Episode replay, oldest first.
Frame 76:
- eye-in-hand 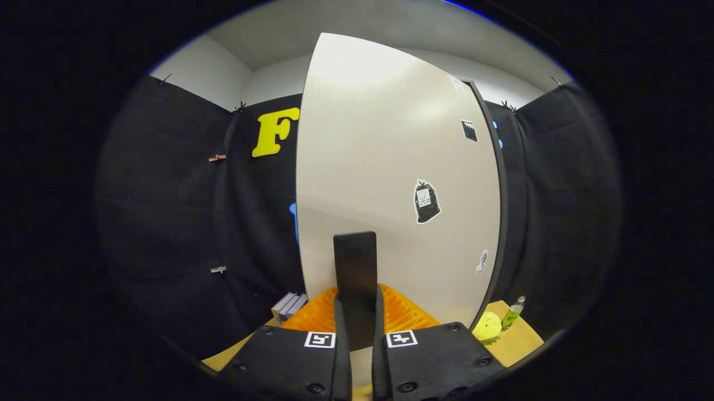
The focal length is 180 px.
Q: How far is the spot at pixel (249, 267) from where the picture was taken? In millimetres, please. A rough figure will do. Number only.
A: 773
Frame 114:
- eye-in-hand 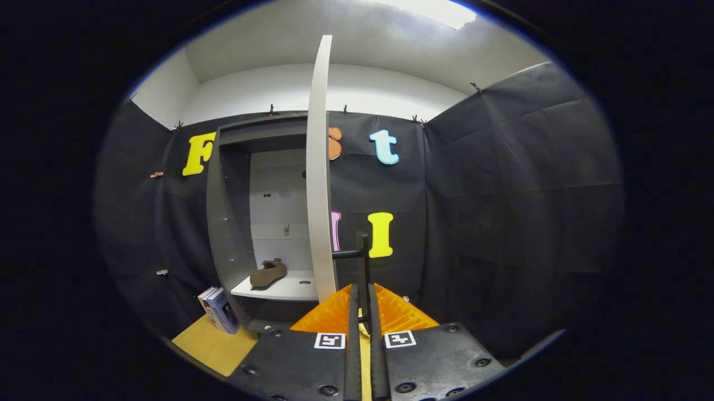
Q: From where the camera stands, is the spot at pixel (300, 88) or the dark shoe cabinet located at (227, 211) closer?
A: dark shoe cabinet located at (227, 211)
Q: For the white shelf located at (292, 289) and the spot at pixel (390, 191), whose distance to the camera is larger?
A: spot at pixel (390, 191)
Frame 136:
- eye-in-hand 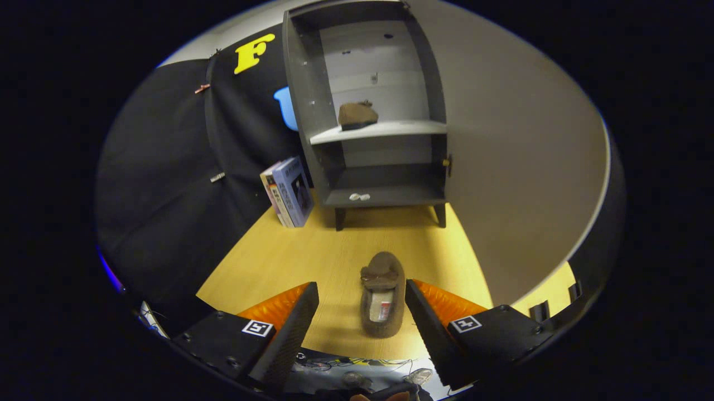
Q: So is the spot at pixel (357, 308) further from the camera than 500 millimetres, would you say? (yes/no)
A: No.
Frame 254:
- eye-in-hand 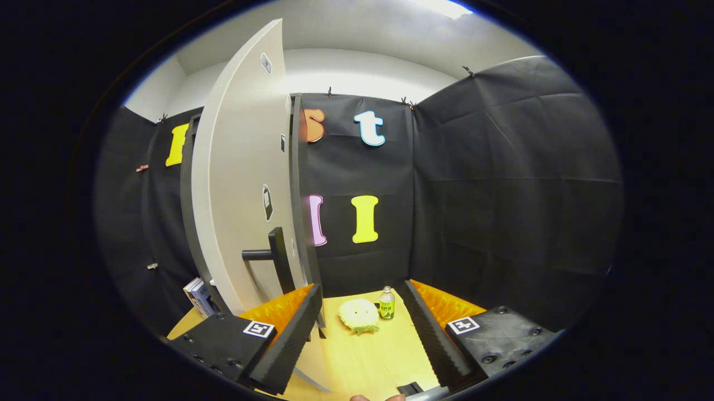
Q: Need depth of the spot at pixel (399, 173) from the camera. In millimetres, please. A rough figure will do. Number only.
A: 1175
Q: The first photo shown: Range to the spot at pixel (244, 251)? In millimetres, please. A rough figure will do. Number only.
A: 783
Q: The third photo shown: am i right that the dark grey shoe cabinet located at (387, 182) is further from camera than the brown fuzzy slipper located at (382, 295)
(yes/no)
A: Yes.
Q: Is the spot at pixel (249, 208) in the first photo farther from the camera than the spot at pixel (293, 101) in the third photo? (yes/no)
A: Yes.
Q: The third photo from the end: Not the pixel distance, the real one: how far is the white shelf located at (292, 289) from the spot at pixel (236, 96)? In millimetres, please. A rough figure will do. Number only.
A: 1438
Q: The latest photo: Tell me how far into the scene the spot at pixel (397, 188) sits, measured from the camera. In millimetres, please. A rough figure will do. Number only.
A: 1175
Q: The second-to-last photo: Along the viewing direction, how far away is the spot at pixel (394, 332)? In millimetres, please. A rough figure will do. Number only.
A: 269
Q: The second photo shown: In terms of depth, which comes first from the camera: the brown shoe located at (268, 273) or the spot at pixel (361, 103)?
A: brown shoe located at (268, 273)
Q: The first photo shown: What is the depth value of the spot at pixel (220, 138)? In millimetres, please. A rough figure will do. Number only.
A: 784
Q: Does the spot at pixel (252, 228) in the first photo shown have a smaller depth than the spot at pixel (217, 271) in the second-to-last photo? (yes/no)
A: No.
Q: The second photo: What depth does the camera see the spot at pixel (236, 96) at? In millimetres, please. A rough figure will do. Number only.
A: 836
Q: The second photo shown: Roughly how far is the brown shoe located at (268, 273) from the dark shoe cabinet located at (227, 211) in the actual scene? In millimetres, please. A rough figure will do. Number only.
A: 269
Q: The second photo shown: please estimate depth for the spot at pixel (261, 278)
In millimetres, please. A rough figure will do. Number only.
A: 455
